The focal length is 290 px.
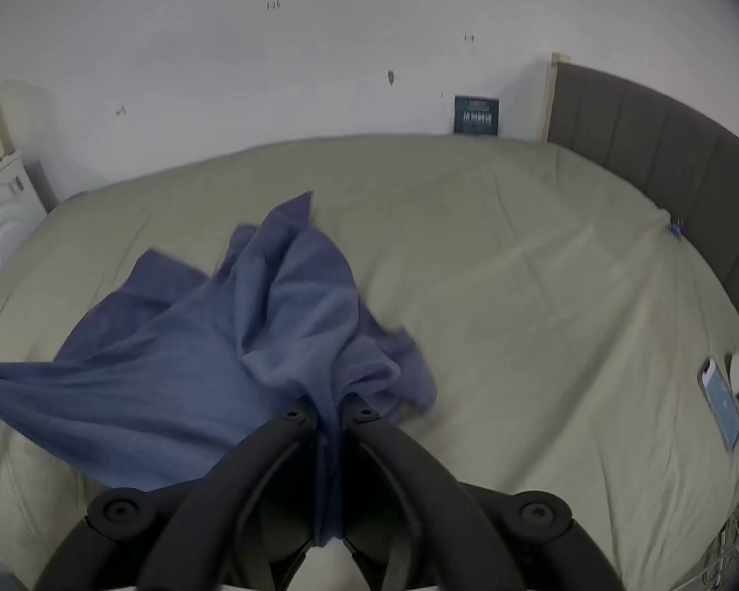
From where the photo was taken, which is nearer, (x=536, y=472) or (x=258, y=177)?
(x=536, y=472)

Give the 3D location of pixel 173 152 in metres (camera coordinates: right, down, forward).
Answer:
(-0.699, -0.518, 0.777)

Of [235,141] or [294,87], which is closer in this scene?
[294,87]

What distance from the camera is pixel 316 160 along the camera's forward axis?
0.625 meters

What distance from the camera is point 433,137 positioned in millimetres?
758

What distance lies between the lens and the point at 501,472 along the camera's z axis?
0.609 ft

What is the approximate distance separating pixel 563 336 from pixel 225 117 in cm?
104.1

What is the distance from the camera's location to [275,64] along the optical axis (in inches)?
25.42

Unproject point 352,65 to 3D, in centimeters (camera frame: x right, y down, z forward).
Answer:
(-3.1, -70.4, 68.6)

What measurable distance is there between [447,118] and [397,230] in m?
0.717

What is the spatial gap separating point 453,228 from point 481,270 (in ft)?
0.294

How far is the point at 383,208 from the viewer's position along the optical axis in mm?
439

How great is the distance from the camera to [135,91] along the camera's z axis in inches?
22.71

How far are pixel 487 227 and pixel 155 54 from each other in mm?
1100

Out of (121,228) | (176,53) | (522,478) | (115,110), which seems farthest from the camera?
(115,110)

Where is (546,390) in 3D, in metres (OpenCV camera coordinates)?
(0.167, 0.089, 0.229)

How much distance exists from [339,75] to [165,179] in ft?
2.049

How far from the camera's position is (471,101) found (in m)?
0.797

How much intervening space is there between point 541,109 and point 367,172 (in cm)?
84.6

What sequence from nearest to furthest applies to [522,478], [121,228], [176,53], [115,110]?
[522,478]
[121,228]
[176,53]
[115,110]

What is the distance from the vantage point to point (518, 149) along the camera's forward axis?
0.682 meters

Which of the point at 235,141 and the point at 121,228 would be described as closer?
the point at 121,228

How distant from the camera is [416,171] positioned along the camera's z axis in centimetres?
54.9
